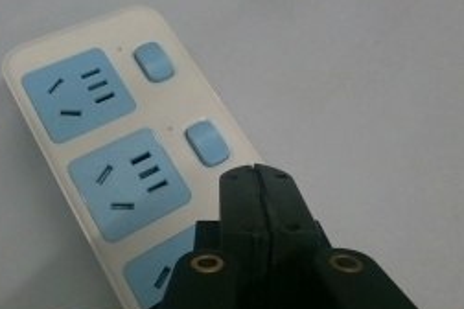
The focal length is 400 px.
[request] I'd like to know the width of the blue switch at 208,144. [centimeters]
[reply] 1.2 cm
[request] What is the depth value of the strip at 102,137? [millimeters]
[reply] 149 mm
